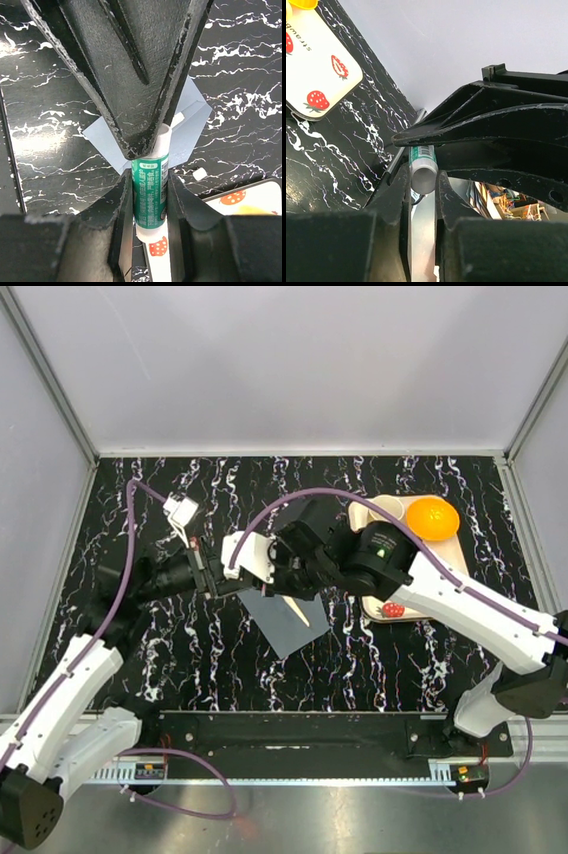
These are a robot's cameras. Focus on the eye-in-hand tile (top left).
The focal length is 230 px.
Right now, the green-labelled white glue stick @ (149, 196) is 31 mm from the gripper tips.
